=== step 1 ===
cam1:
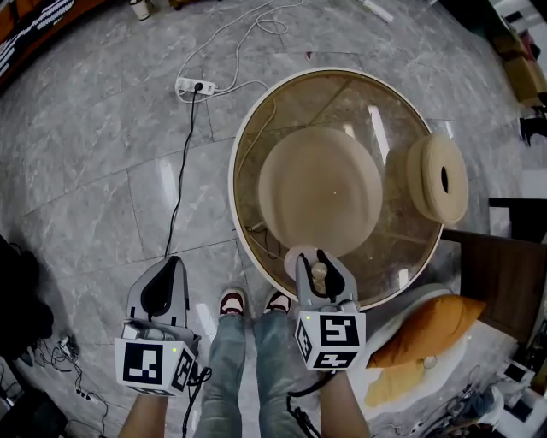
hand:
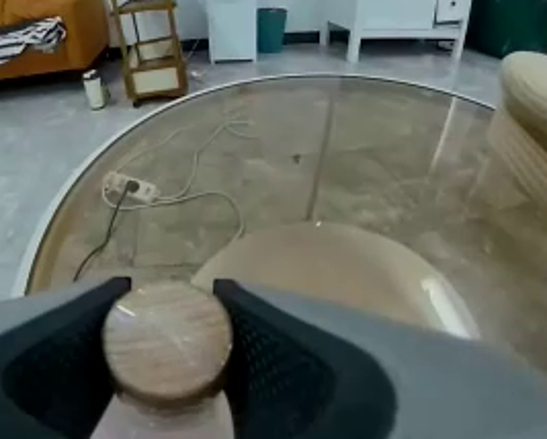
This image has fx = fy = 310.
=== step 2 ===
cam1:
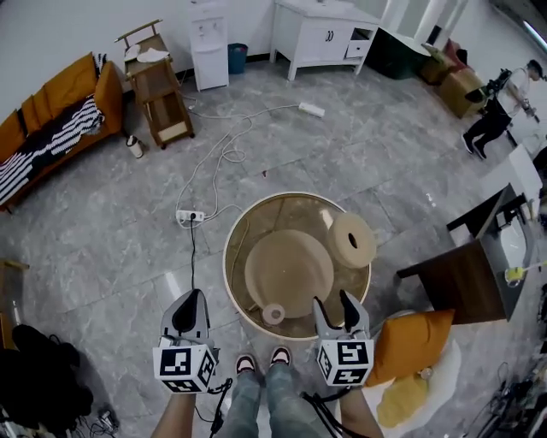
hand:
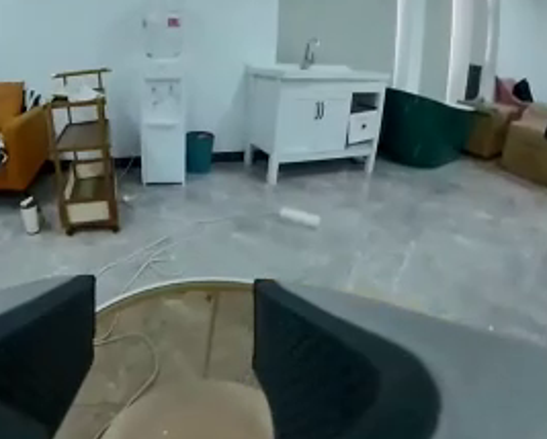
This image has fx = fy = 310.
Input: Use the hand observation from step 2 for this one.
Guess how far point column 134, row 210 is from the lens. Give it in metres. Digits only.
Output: 1.65
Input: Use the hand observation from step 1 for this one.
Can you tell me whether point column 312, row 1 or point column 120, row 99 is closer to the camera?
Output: point column 120, row 99
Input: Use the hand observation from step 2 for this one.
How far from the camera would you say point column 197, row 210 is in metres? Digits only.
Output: 1.77
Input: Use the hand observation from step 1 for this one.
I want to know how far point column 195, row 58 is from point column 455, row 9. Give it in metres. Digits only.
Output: 1.81
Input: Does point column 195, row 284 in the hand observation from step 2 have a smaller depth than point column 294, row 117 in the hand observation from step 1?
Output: nope
